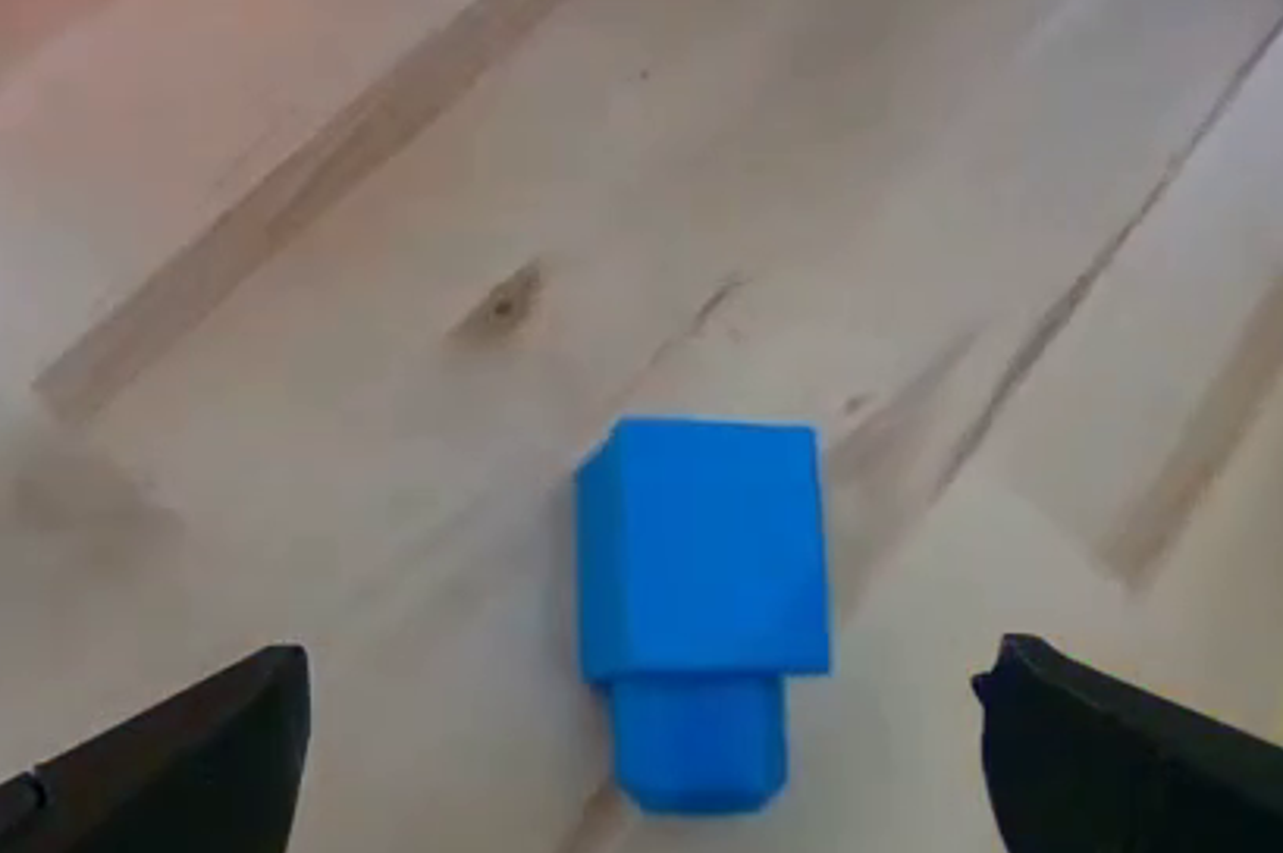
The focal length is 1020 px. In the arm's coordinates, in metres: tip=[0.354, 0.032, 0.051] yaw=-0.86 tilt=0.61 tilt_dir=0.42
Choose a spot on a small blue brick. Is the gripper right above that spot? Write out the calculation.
Small blue brick: at (697, 490)
Where the gripper would land: (533, 707)
Gap right in the image ≈ 0.020 m
Gap up in the image ≈ 0.031 m
Image right, in the arm's axes = (cos(yaw), sin(yaw)) = (cos(-0.86), sin(-0.86)) = (0.652, -0.758)
Image up, in the arm's axes = (-sin(yaw), cos(yaw)) = (0.758, 0.652)
Move = gap right × image right + gap up × image up = 0.020 × (0.652, -0.758) + 0.031 × (0.758, 0.652) = (0.037, 0.005) m
Target = tip + move = (0.354, 0.032) + (0.037, 0.005) = (0.391, 0.037) m
Length of the move = √(0.037² + 0.005²) = 0.037 m
Lined up (within 0.02 m)? 0.037 ≥ 0.02, so no
